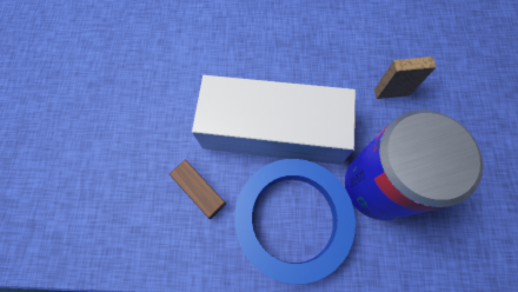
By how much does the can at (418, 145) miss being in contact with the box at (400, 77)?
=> 58 millimeters
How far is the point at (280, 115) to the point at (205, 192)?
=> 103 millimeters
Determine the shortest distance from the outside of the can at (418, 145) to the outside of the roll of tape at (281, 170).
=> 4 millimeters
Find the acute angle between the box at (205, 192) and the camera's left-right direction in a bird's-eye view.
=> 45 deg
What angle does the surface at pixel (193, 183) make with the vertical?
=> 90 deg
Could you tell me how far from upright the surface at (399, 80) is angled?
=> 0 deg
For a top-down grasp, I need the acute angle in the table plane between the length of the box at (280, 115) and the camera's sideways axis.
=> 7 deg
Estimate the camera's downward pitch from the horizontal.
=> 74 deg
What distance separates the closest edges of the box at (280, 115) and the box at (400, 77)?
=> 39 millimeters
